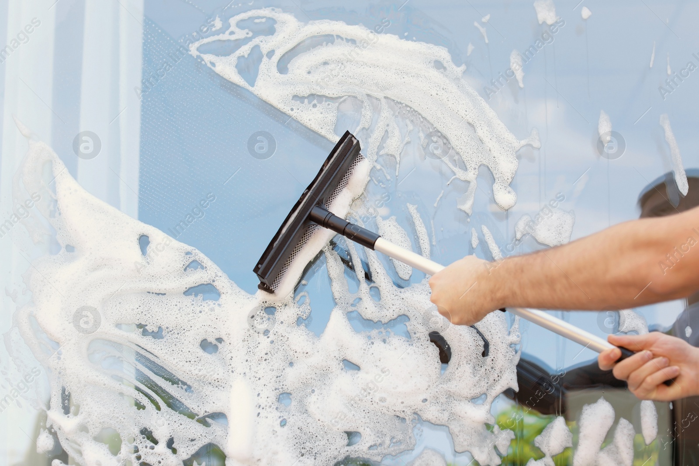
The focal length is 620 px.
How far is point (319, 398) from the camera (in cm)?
86.2
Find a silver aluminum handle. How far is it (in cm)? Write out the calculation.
Location: (517, 311)
Edges: (374, 244), (613, 346)
Apparent size = sqrt((613 - 374)^2 + (346 - 244)^2) = 260 px
Physical size ≈ 31.8 cm
Depth = focal length * physical size / apparent size = 620 * 31.8 / 260 = 75.8 cm
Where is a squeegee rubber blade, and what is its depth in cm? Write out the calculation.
Location: (303, 211)
Edges: (260, 288), (354, 137)
Apparent size = sqrt((354 - 260)^2 + (288 - 137)^2) = 178 px
Physical size ≈ 24.2 cm
Depth = focal length * physical size / apparent size = 620 * 24.2 / 178 = 84.3 cm
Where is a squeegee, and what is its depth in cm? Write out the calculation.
Location: (370, 240)
Edges: (295, 207), (633, 352)
Apparent size = sqrt((633 - 295)^2 + (352 - 207)^2) = 368 px
Physical size ≈ 49.8 cm
Depth = focal length * physical size / apparent size = 620 * 49.8 / 368 = 83.9 cm
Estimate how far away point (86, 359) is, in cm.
86.0
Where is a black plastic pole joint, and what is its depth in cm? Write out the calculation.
Location: (343, 227)
Edges: (310, 211), (375, 242)
Apparent size = sqrt((375 - 310)^2 + (242 - 211)^2) = 72 px
Physical size ≈ 9.7 cm
Depth = focal length * physical size / apparent size = 620 * 9.7 / 72 = 83.5 cm
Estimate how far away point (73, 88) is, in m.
0.933
